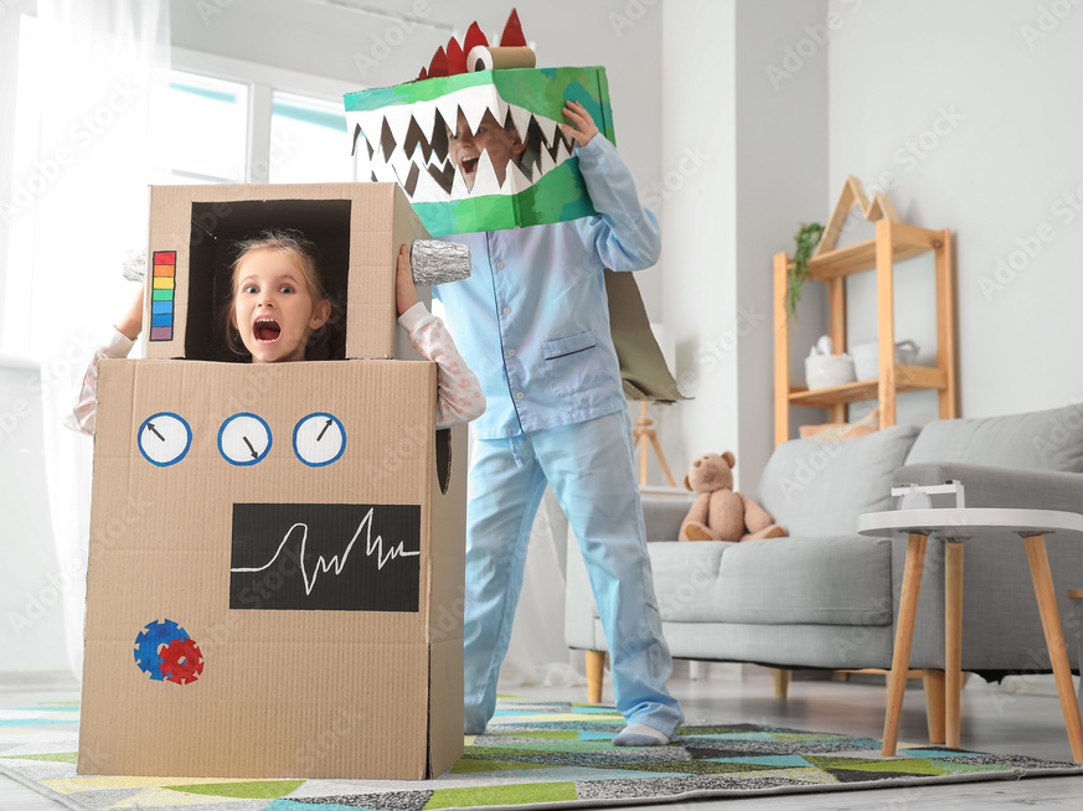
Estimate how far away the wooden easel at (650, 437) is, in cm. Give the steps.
Edge pixels: (641, 401), (671, 487)
Physical span: about 31.8 cm
Span in pixels = sqrt((671 - 641)^2 + (487 - 401)^2) = 91 px
Focal length: about 1120 px
Depth = focal length * physical span / span in pixels = 1120 * 31.8 / 91 = 391.4 cm
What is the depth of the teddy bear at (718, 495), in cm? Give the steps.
Edge pixels: (678, 534), (787, 534)
Physical span: about 29.1 cm
Span in pixels = 787 - 678 = 109 px
Depth = focal length * physical span / span in pixels = 1120 * 29.1 / 109 = 299.0 cm
